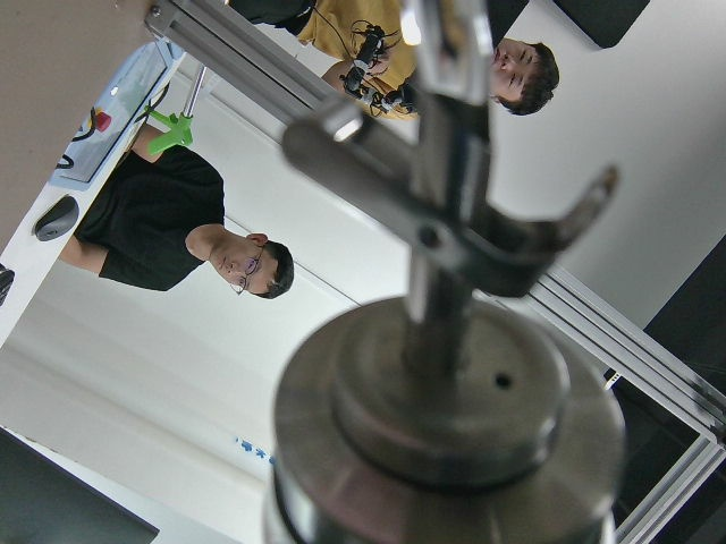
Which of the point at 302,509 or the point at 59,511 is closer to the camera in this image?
the point at 302,509

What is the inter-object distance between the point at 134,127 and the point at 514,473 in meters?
1.175

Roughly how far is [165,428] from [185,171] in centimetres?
146.3

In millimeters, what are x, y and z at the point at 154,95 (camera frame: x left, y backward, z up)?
(430, -1076, 359)

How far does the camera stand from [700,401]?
796mm

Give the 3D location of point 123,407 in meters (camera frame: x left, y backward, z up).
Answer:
(1.130, -2.456, -0.643)

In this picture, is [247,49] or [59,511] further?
[59,511]

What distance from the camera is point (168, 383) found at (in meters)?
2.636

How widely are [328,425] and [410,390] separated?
2.3cm

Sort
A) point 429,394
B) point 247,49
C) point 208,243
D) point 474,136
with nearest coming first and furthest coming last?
point 474,136, point 429,394, point 247,49, point 208,243

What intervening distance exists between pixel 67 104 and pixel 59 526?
0.641 m

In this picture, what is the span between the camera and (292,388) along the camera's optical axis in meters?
0.143

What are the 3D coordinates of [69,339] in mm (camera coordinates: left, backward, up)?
(1396, -2483, -328)

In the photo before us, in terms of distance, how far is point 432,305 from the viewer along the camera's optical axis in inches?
5.08

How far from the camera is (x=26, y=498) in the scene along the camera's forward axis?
0.768m

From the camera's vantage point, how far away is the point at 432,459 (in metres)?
0.120

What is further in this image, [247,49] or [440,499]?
[247,49]

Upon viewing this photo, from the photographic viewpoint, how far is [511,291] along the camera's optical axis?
0.403ft

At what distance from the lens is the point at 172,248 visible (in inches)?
64.84

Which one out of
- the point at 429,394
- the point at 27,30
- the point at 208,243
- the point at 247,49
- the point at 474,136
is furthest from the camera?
the point at 208,243

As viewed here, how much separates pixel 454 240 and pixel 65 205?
1077 mm

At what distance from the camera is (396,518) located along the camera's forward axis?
0.117 m

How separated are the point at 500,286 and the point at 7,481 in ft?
2.930
